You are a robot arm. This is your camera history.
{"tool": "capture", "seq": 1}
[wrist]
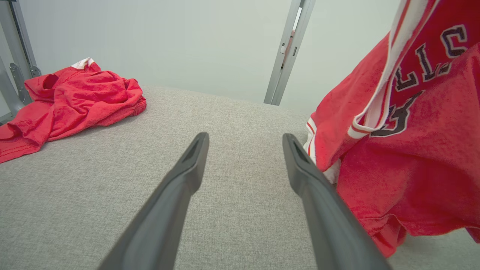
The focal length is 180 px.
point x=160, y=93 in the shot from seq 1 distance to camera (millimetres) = 433
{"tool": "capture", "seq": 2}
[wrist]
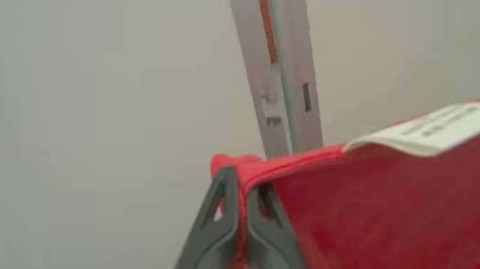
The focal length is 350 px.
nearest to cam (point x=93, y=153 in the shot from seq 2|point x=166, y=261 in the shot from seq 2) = point x=93, y=153 in the shot from seq 2
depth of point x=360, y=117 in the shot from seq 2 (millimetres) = 414
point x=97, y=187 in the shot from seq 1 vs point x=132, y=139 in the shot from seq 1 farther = point x=132, y=139 in the shot from seq 1
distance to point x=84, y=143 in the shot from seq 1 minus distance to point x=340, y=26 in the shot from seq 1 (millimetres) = -423
